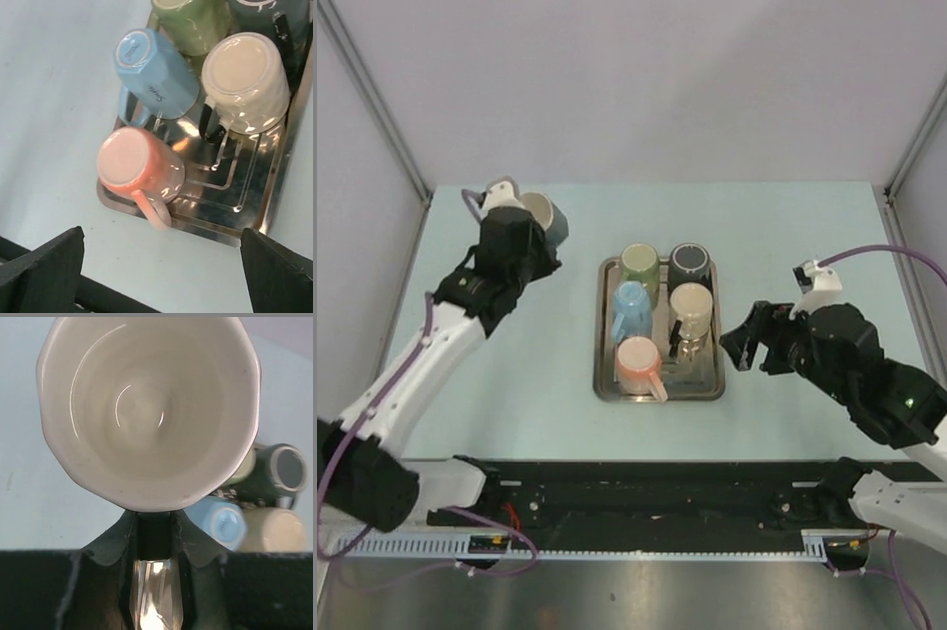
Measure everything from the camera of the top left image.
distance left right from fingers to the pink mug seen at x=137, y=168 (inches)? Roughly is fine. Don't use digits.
left: one inch
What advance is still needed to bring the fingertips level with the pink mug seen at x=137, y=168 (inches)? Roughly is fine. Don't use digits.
seven inches
